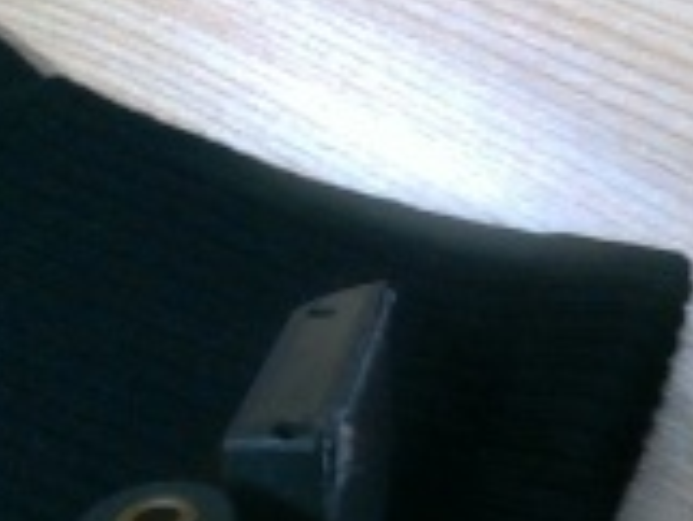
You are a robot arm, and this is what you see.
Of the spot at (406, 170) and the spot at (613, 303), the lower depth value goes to the spot at (613, 303).
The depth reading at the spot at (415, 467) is 9.4cm.
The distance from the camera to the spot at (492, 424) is 9.4cm.
